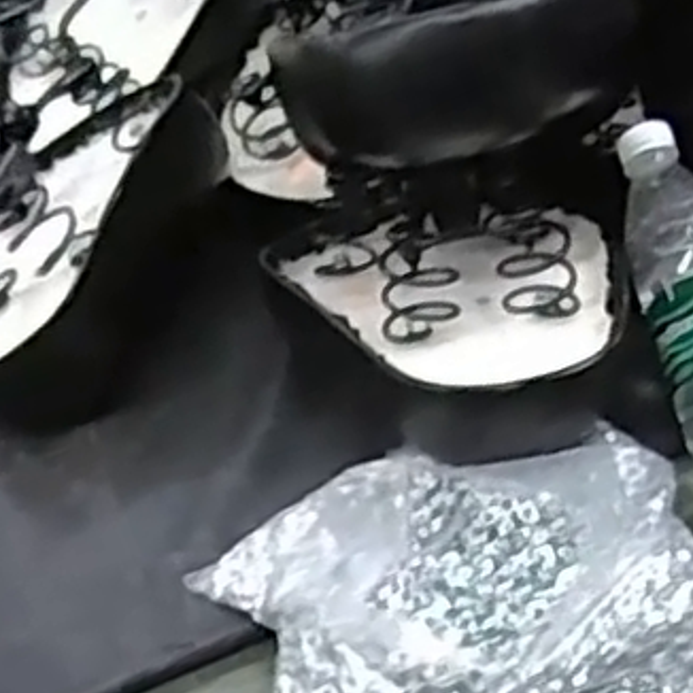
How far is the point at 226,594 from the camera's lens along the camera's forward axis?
649mm

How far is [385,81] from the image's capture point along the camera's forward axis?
0.634 meters

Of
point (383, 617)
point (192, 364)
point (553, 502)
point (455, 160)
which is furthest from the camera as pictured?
point (192, 364)

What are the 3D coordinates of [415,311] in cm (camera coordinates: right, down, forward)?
(3.8, -1.9, 69.7)

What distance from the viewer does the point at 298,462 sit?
73.4cm

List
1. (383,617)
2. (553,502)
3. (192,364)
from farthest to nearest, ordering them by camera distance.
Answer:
(192,364) > (553,502) > (383,617)

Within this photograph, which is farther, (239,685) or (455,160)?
(455,160)

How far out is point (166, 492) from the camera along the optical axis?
73.1cm

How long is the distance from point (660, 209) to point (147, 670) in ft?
1.222

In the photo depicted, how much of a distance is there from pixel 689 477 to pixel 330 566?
0.230m

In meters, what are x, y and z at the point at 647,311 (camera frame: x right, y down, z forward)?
(0.170, -0.020, 0.709)

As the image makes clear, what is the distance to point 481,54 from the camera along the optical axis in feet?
2.040

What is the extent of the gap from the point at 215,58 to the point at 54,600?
45.9 cm

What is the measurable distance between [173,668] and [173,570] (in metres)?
0.062

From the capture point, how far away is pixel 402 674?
1.821ft

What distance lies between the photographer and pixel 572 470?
653 mm

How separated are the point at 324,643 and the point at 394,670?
0.035 meters

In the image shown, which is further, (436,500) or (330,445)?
(330,445)

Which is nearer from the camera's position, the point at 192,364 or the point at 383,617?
the point at 383,617

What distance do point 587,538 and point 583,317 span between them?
0.464 feet

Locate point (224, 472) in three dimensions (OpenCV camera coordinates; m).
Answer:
(-0.070, 0.073, 0.736)

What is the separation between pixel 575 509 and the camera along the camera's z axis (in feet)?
2.070

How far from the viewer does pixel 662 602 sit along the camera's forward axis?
0.589 metres
